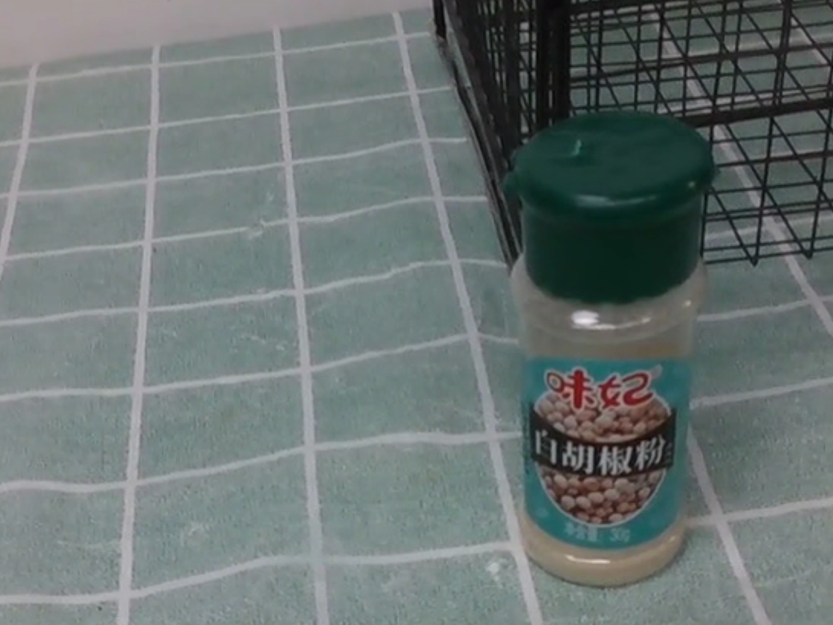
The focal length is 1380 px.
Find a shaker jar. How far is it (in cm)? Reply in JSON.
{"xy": [607, 361], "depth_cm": 26.7}
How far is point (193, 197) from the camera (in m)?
0.45
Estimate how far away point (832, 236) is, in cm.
40.4
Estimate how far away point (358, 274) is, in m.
0.41
